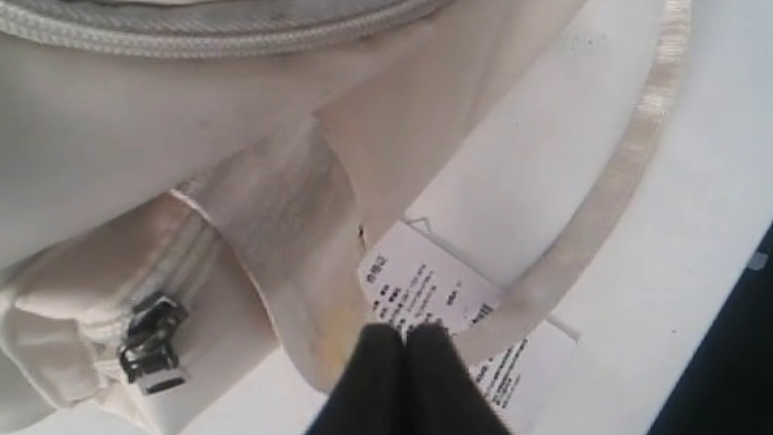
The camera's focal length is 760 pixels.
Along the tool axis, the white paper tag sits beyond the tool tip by 17.9cm.
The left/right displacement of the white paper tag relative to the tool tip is 0.7cm to the right.
